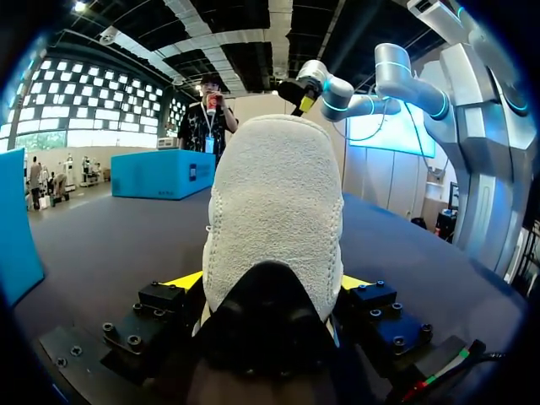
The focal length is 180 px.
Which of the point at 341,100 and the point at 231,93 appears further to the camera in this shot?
the point at 231,93

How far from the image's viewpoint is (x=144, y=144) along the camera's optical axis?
478.3cm

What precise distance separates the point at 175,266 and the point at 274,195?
0.492 feet

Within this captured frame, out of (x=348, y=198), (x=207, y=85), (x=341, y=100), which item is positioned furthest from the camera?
(x=207, y=85)

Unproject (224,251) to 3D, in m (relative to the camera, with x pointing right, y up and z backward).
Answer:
(-0.019, -0.020, -0.076)

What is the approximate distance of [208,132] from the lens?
1.277 m

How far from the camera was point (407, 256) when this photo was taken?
0.199m

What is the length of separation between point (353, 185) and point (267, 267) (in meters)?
2.339

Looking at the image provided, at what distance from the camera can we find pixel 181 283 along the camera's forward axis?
3.52 inches

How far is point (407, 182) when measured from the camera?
6.483 feet

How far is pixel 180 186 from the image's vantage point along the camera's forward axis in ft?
1.505

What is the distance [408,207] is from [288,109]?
7.329ft

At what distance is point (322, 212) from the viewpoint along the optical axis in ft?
0.256

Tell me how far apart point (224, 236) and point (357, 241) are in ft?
0.802

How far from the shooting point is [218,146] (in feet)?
4.501

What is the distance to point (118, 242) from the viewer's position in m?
0.183

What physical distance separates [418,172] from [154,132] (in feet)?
23.482

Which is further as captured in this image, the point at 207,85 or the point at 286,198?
the point at 207,85

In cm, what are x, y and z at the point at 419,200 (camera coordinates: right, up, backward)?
(234.5, 9.8, -203.1)

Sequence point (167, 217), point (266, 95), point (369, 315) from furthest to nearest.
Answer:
1. point (266, 95)
2. point (167, 217)
3. point (369, 315)

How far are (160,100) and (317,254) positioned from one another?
7.349 m

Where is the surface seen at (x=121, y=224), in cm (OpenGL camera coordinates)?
(-26.8, -3.3, -24.1)

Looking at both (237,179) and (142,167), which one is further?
(142,167)
